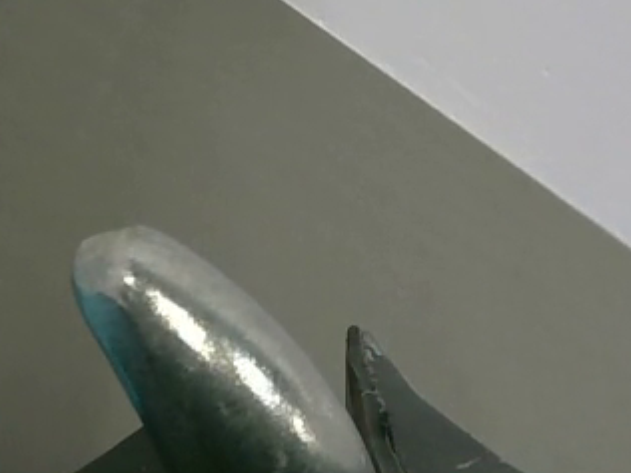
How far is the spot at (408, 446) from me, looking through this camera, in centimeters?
about 8.9 cm
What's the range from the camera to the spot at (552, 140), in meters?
about 0.536 m
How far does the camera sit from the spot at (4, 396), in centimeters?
about 22.3 cm
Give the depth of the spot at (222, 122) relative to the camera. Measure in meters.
about 0.356 m
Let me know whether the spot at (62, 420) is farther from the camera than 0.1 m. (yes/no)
yes
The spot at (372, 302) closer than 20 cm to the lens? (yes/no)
no
